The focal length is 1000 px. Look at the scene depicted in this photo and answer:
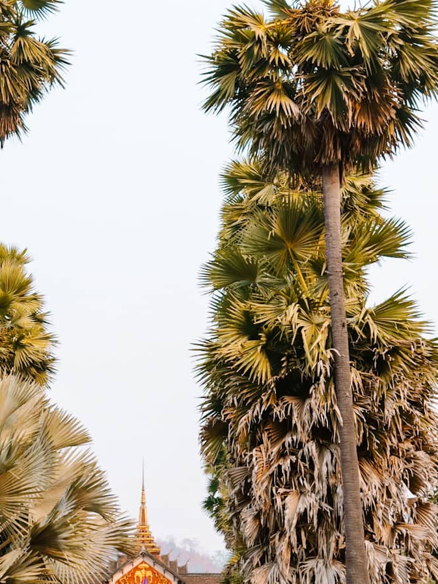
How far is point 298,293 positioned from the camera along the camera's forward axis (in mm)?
17927

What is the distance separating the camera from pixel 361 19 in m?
16.7

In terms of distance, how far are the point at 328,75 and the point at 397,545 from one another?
26.0 feet

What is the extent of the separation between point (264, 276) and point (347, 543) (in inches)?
225

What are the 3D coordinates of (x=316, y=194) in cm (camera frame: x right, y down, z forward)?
(183, -183, 1917)

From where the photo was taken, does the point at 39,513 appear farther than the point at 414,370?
No

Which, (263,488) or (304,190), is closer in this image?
(263,488)

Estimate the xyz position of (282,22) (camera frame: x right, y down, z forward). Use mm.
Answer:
(1052, -4545, 17269)

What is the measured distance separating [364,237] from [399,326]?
6.69ft

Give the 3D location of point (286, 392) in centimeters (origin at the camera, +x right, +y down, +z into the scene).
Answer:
(119, 180, 1797)

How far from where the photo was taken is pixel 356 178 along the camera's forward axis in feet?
69.1

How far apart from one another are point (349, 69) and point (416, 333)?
15.0 feet

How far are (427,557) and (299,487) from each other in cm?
252

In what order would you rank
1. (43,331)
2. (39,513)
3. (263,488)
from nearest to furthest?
(39,513) < (263,488) < (43,331)

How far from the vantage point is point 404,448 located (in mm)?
17558

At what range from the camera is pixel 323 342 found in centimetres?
1698

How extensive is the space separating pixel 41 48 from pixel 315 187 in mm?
5923

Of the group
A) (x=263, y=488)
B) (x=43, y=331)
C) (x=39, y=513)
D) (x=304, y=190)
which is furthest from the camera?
(x=43, y=331)

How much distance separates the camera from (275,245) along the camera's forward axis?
18849 mm

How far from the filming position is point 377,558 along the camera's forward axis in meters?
16.4

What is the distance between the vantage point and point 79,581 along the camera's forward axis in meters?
14.7

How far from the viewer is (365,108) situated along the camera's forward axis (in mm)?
16853

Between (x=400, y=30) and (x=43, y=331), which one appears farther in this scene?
(x=43, y=331)
